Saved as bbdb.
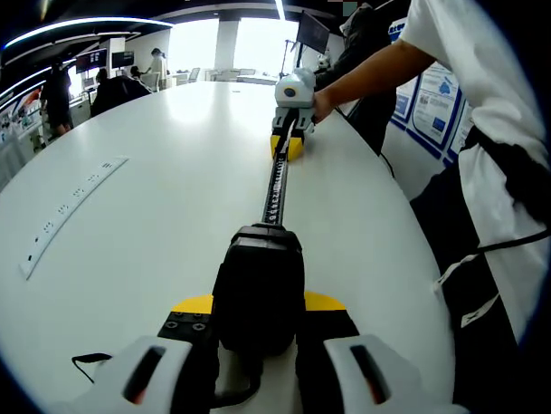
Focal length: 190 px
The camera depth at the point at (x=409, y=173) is 172.2 centimetres.
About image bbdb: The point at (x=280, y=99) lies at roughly 34.3 centimetres from the camera.
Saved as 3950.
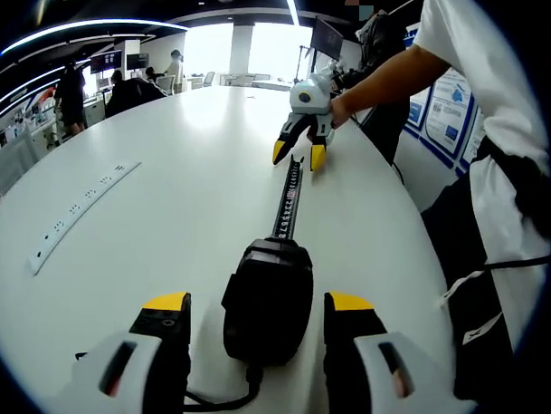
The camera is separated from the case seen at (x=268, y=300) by 8.8 centimetres.
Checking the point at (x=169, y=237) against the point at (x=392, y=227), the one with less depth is the point at (x=169, y=237).
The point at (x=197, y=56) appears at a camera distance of 397.7 centimetres.
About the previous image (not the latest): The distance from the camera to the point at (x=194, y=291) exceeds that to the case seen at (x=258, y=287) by 5.7 centimetres.
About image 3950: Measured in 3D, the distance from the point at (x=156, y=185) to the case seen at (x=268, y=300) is 25.8 centimetres.
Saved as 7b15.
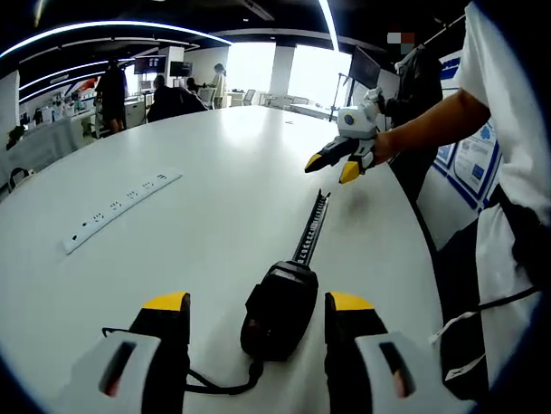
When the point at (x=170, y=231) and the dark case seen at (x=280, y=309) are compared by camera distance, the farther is the point at (x=170, y=231).
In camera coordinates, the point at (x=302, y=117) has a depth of 153.3 centimetres.
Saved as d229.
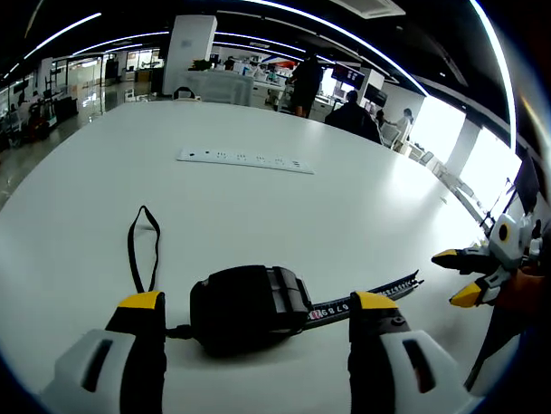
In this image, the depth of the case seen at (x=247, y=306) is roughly 9.5 centimetres.
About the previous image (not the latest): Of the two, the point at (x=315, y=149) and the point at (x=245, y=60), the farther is the point at (x=245, y=60).
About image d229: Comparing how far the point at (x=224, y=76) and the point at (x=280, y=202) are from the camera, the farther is the point at (x=224, y=76).
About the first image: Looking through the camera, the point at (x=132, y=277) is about 13.5 centimetres away.
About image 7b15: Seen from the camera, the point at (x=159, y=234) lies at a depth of 23.8 centimetres.
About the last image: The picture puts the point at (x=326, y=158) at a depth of 53.1 centimetres.
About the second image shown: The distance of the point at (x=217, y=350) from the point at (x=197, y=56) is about 634.9 centimetres.
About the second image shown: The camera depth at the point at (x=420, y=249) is 23.7 centimetres.
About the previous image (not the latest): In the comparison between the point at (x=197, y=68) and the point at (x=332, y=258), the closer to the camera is the point at (x=332, y=258).
